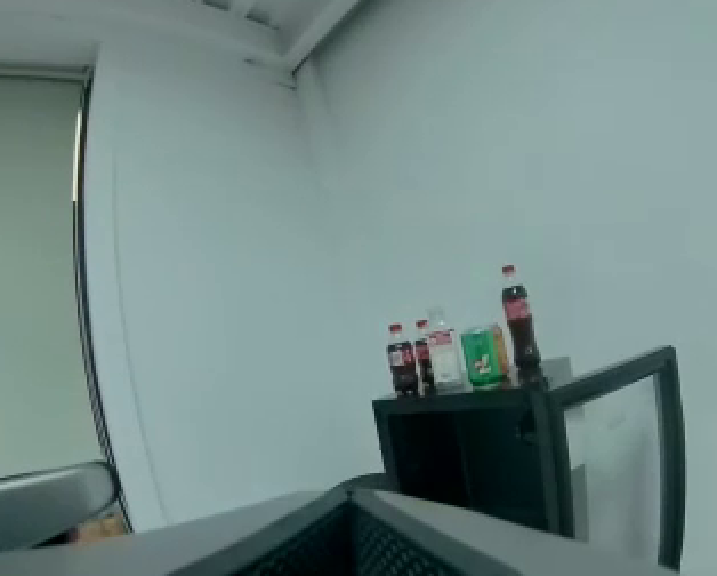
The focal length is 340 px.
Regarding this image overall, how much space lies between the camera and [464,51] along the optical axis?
1.15m

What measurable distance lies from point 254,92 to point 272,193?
569 mm

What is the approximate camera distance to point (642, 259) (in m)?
0.79

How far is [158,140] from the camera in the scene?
3.899ft

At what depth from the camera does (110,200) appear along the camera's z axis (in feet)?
3.35

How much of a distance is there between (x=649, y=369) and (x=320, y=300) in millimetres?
1212

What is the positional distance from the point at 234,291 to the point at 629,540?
56.14 inches

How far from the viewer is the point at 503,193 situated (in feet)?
3.57

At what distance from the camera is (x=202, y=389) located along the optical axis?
106.0 centimetres

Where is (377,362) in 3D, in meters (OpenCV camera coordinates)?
(0.085, 0.322, 1.472)

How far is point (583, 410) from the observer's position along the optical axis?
19.54 inches

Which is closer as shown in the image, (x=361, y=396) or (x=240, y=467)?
(x=240, y=467)

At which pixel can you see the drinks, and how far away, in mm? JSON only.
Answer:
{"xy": [430, 357], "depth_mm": 786}

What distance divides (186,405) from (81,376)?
0.39 m

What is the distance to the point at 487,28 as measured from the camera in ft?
3.55

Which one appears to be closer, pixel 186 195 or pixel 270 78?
pixel 186 195

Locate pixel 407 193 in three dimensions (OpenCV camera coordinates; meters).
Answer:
(0.194, -0.379, 1.355)

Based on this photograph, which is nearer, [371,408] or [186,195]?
[186,195]
